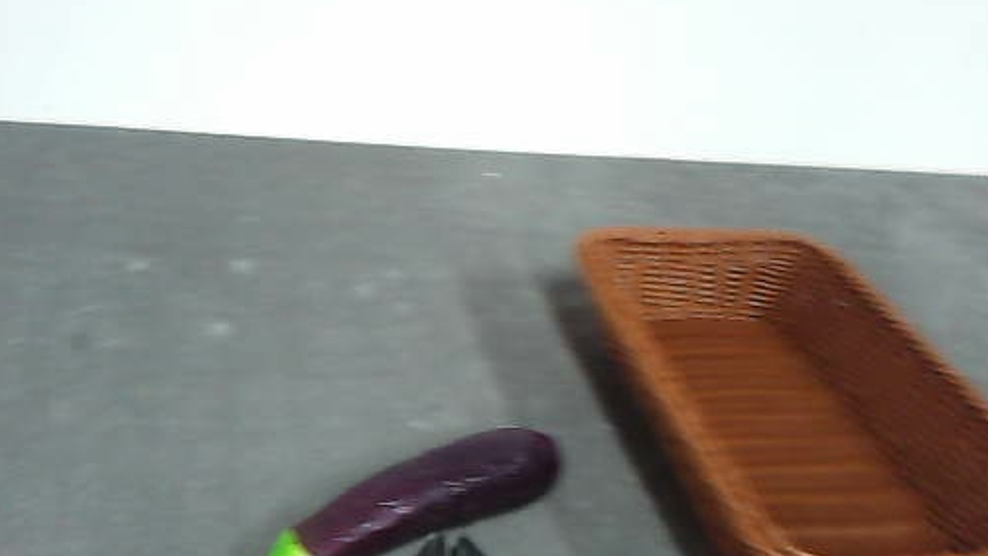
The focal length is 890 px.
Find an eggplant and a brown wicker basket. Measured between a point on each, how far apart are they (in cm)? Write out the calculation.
Eggplant: at (476, 478), depth ~ 42.8 cm
Brown wicker basket: at (852, 474), depth ~ 52.3 cm
Difference across the image ~ 22.2 cm
Depth difference = 52.3 - 42.8 = 9.5 cm
Straight-line distance = sqrt(difference across the image**2 + depth difference**2) = sqrt(22.2**2 + 9.5**2) = 24.1 cm
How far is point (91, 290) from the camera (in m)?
0.543
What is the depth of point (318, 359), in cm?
53.0
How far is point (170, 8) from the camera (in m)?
0.668
